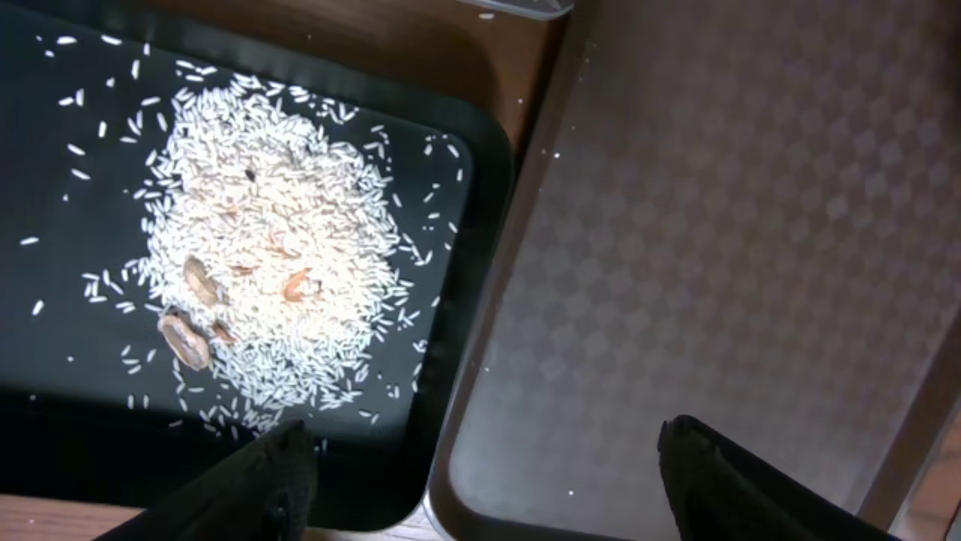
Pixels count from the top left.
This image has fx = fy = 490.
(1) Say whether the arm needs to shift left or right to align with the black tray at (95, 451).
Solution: left
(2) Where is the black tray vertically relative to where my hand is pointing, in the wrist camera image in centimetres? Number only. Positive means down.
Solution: +9.0
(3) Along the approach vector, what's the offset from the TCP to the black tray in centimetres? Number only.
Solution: 8.2
